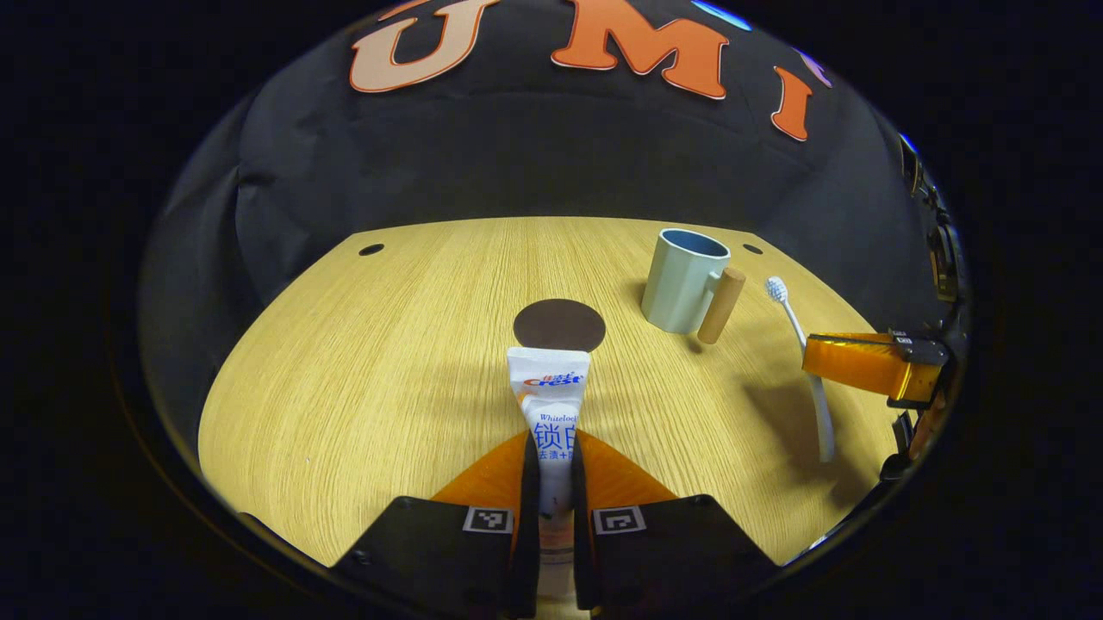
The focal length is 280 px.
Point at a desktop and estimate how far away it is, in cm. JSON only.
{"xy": [362, 380], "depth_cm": 19.9}
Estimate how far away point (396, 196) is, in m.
0.434
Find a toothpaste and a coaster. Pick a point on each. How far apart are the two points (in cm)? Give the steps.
Toothpaste: pixel (550, 400), depth ≈ 13.7 cm
Coaster: pixel (559, 325), depth ≈ 26.5 cm
Difference in the image plane ≈ 4.2 cm
Depth difference = 26.5 - 13.7 = 12.8 cm
Total distance = √(difference in the image plane² + depth difference²) = √(4.2² + 12.8²) = 13.5 cm
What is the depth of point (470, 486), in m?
0.083
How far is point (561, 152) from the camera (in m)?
0.410
